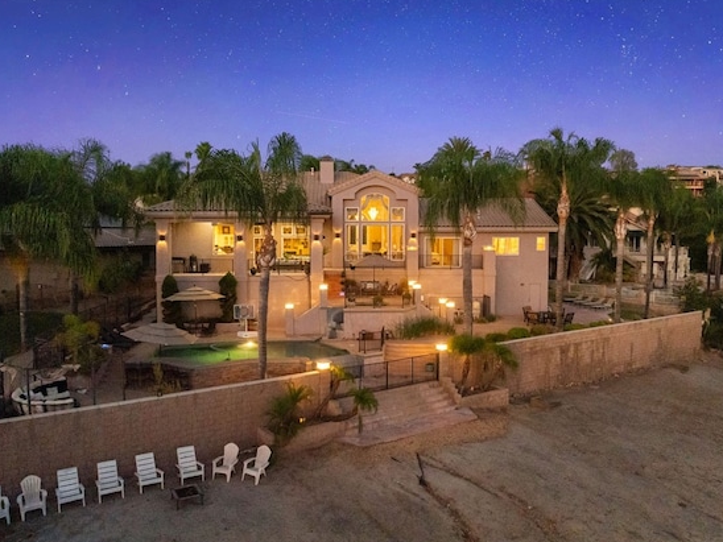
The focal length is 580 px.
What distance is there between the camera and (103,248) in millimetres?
34203

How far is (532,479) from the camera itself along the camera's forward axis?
14788 millimetres

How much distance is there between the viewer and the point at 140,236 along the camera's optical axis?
3892 cm

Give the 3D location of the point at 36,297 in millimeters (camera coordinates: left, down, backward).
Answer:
(16550, 1343, -29609)

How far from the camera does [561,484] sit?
14.6m

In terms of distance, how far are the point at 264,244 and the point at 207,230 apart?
13.4 meters

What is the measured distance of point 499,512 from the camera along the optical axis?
13163 mm

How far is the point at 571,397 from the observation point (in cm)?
2152

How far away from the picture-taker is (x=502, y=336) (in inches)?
864

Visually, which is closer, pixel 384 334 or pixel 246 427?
pixel 246 427

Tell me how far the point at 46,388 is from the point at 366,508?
928cm

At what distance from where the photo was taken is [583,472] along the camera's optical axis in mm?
15418

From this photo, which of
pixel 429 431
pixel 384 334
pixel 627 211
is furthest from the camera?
pixel 627 211

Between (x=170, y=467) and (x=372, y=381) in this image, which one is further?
(x=372, y=381)

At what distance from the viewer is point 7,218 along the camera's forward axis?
16.6 meters

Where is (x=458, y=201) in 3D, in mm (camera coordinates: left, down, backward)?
(-3662, -2640, -21875)

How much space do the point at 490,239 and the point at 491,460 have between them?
58.3ft

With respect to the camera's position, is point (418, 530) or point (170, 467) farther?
point (170, 467)

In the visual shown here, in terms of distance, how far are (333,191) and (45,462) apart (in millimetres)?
19654

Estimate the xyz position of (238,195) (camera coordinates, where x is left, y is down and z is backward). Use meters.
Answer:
(3.66, -2.23, -17.22)

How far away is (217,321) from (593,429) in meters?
16.4

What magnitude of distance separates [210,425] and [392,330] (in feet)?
36.3

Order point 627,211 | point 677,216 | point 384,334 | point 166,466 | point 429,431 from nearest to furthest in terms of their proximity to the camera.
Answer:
1. point 166,466
2. point 429,431
3. point 384,334
4. point 627,211
5. point 677,216
